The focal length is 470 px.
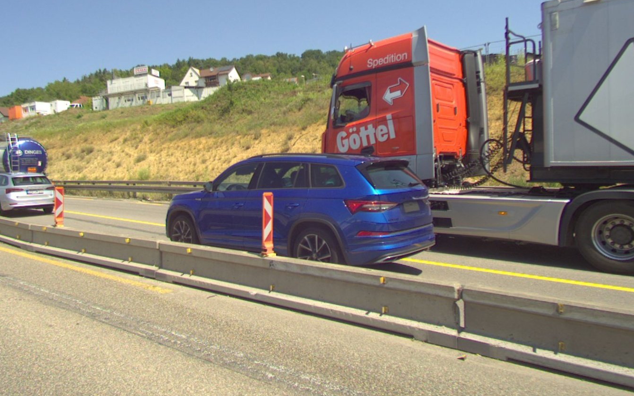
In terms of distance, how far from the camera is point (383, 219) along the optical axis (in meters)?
5.45

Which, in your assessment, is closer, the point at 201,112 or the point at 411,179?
the point at 411,179

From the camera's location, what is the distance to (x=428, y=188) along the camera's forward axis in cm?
552

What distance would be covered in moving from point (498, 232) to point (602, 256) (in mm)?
1386

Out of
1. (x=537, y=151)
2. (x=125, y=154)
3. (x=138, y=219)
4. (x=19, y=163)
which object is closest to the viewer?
(x=537, y=151)

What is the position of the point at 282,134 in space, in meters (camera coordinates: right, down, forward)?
(-1.97, -3.47, 26.35)

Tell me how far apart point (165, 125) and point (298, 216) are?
3515 cm

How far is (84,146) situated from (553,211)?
45.2 m

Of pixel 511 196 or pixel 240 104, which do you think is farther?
pixel 240 104

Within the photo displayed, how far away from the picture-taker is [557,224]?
280 inches

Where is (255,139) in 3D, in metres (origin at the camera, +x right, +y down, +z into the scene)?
(-3.66, -3.37, 27.50)

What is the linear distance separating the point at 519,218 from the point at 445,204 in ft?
7.75

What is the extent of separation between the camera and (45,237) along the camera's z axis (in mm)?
8196

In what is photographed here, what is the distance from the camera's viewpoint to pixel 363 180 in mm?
5838

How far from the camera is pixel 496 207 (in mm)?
7558

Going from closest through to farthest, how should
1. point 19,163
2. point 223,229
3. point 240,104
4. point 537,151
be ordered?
point 223,229
point 537,151
point 19,163
point 240,104

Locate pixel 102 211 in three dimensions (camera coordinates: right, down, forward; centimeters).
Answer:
(-781, 51, 1658)

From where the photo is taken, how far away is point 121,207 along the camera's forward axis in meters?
18.9

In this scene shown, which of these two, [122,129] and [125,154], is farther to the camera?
[122,129]

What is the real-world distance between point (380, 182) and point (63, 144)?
5031 centimetres

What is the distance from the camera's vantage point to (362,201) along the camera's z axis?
5597mm

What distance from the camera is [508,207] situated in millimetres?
7513

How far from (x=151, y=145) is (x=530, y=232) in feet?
108
